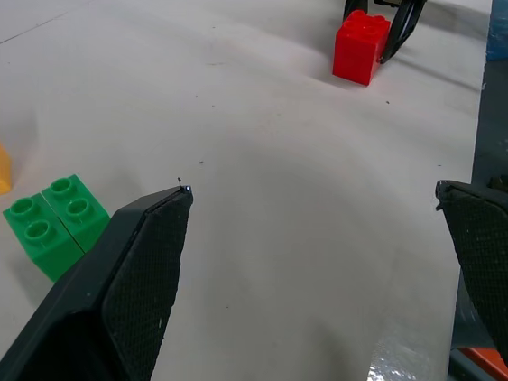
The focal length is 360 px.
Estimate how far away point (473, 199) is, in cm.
8.5
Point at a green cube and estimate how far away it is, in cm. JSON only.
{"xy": [48, 244], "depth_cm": 13.9}
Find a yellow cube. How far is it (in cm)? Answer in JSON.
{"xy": [2, 159], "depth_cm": 19.9}
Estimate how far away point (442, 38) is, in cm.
33.5
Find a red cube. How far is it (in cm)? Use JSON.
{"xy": [363, 34], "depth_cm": 25.4}
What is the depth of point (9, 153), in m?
0.218
